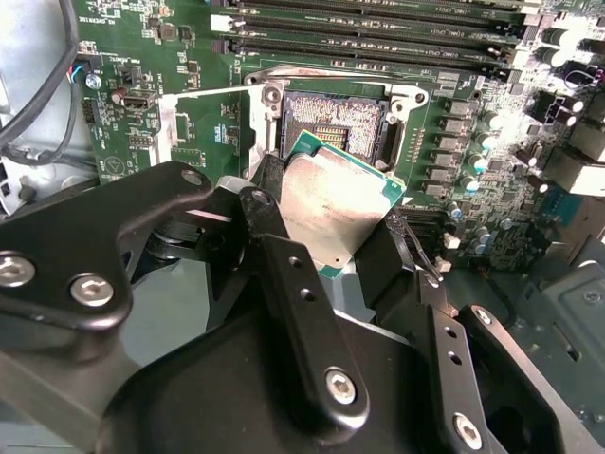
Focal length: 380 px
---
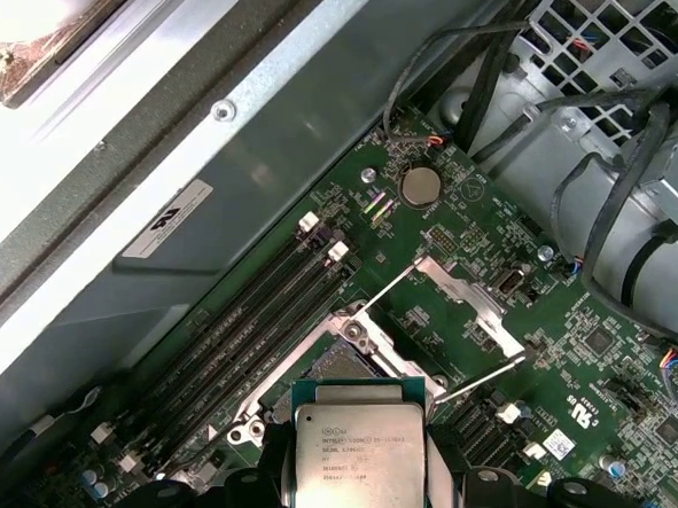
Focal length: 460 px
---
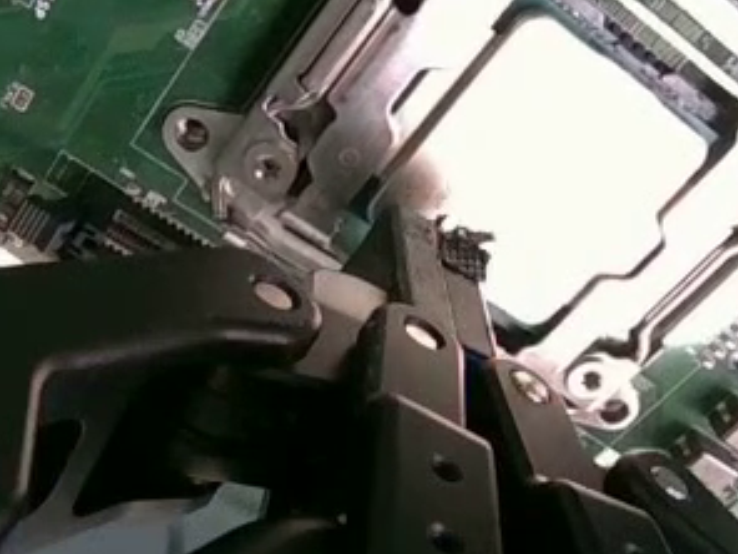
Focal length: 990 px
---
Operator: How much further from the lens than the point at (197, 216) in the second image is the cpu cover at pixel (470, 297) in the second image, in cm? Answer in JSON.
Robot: {"answer_cm": 9.0}
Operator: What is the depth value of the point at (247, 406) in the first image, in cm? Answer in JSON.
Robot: {"answer_cm": 6.2}
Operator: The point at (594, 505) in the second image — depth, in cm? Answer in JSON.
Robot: {"answer_cm": 9.4}
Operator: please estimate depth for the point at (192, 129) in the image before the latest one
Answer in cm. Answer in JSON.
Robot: {"answer_cm": 9.2}
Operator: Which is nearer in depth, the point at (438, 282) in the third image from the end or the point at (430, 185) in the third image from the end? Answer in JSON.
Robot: {"answer": "point at (438, 282) in the third image from the end"}
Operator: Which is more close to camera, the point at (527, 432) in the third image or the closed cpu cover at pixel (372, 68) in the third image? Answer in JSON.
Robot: {"answer": "point at (527, 432) in the third image"}
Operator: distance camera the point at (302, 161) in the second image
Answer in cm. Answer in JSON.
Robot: {"answer_cm": 19.7}
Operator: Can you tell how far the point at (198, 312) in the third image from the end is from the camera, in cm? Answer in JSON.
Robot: {"answer_cm": 22.2}
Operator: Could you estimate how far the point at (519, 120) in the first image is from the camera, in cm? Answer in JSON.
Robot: {"answer_cm": 21.9}
